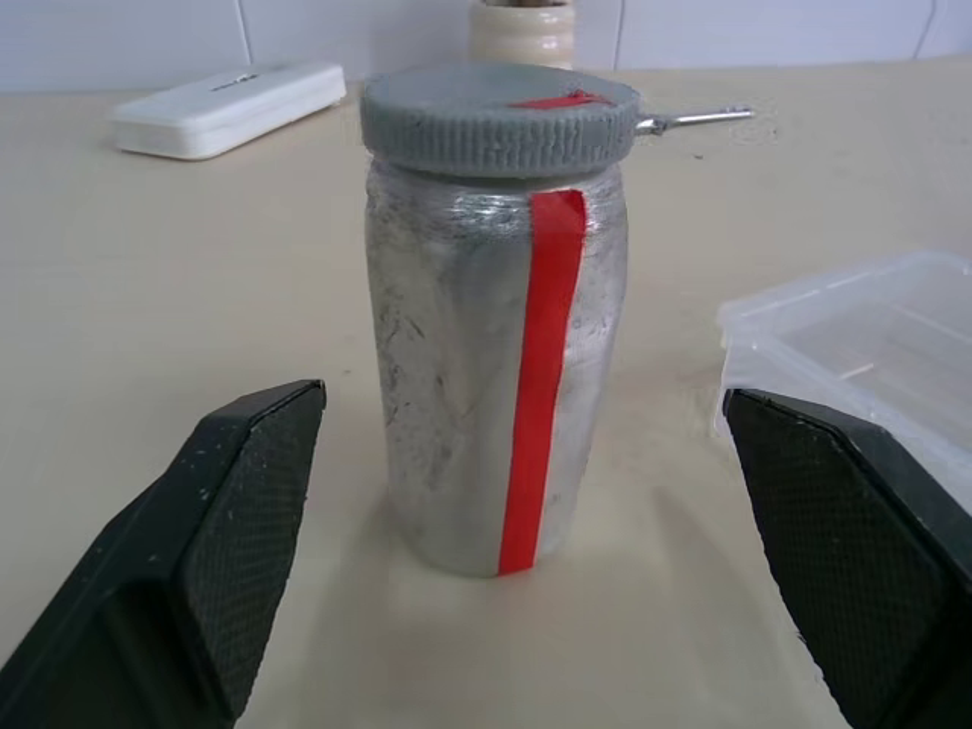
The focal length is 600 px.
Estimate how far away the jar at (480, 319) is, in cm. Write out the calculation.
Actual size: about 4.8 cm
Endpoints: (374, 319), (618, 319)
Apparent size = 618 - 374 = 244 px
Depth = focal length * actual size / apparent size = 600 * 4.8 / 244 = 11.8 cm
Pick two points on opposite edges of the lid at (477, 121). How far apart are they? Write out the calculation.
Actual size: about 4.5 cm
Endpoints: (362, 121), (638, 121)
Apparent size = 638 - 362 = 276 px
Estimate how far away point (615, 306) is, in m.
0.115
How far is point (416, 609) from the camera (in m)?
0.142
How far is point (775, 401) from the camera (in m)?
0.090
